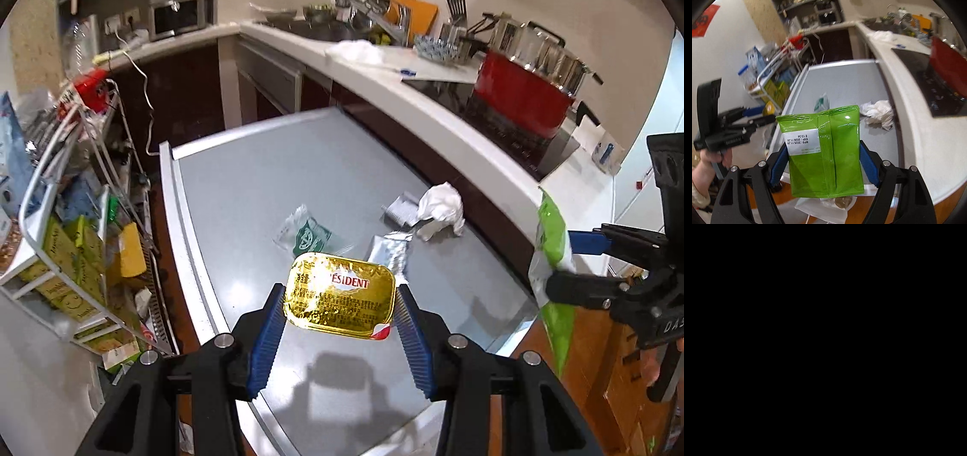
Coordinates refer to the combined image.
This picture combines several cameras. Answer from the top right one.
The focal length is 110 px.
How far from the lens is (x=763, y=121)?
0.518 feet

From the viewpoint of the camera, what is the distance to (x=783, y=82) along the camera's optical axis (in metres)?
0.76

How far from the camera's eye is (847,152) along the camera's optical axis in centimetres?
10.1

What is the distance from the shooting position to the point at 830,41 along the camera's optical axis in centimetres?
111.1

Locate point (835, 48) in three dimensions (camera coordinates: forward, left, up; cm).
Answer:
(119.7, -14.9, 90.1)

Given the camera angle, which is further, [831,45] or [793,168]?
[831,45]

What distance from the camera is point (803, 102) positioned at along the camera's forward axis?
15.76 inches

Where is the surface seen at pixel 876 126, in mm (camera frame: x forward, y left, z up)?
(264, -142, -28)

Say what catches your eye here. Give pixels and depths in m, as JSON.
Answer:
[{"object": "green-logo sachet", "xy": [822, 102], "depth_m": 0.312}, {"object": "tissue", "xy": [878, 110], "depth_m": 0.233}, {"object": "green pouch", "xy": [824, 151], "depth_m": 0.100}, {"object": "gold portion", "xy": [768, 110], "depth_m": 0.193}]

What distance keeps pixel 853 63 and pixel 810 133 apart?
1.564 ft

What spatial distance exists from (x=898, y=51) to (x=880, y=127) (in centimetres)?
26.8

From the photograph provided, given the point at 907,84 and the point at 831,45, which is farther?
the point at 831,45

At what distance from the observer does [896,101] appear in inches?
7.48

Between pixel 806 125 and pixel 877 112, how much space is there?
19.6cm

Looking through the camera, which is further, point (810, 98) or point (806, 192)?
point (810, 98)

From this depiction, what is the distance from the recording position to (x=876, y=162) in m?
0.07

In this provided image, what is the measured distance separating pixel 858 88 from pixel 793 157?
1.109 ft

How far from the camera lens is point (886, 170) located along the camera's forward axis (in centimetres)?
6.1
